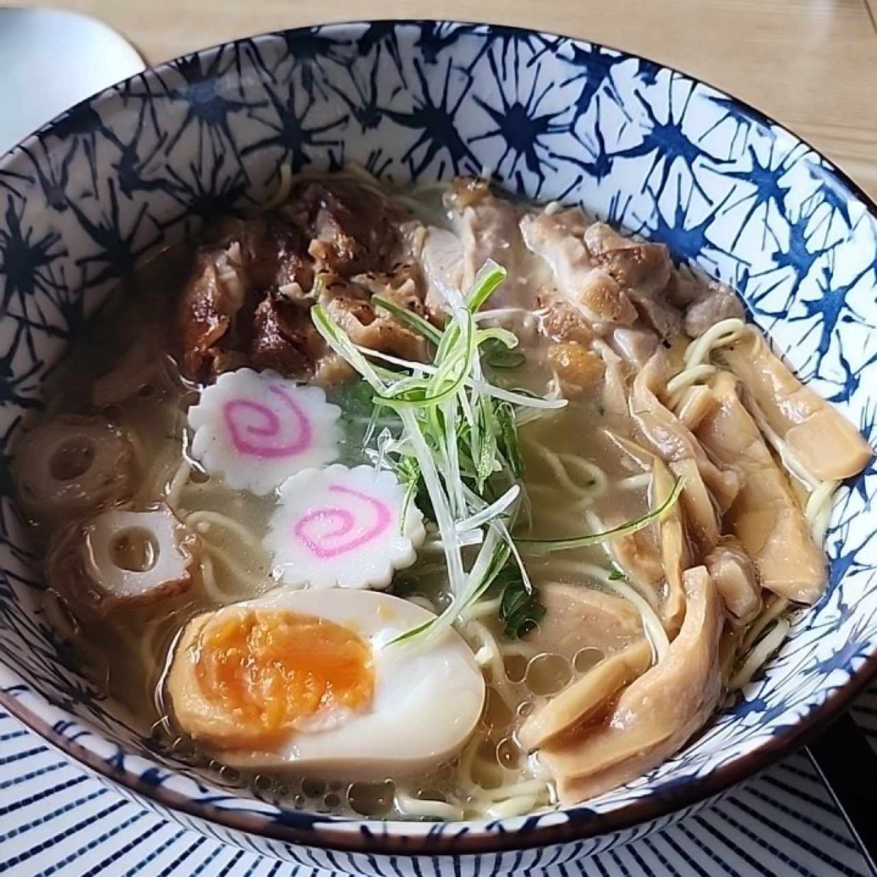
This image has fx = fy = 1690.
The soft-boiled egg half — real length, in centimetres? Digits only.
5.6

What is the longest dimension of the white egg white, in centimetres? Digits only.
5.6

